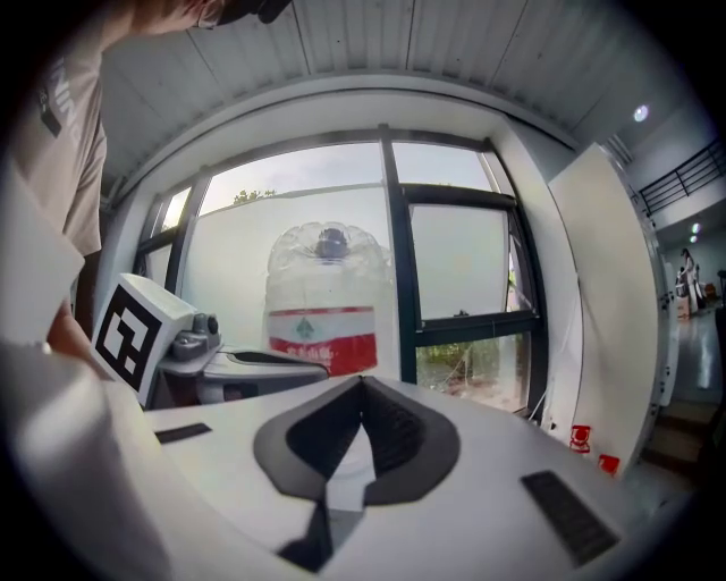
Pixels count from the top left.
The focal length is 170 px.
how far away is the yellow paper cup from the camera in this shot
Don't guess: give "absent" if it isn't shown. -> absent
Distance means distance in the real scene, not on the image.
need distance point column 259, row 254 to point column 228, row 368 -> 107.4 cm
does the jug sit further than 9.8 cm away from the lens
(yes/no)
Don't guess: give "absent" if it isn't shown. -> Yes
Tell me how far into the scene point column 289, row 139 sits, measured from the camera. -> 107.1 cm
